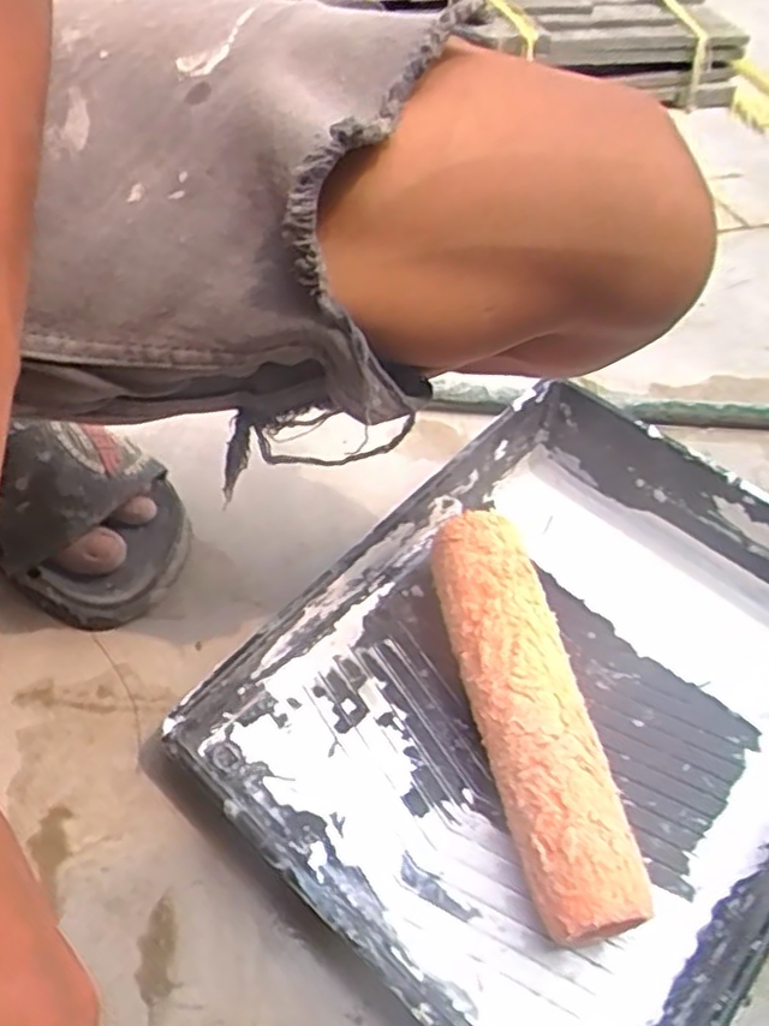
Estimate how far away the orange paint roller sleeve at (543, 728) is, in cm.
43.3
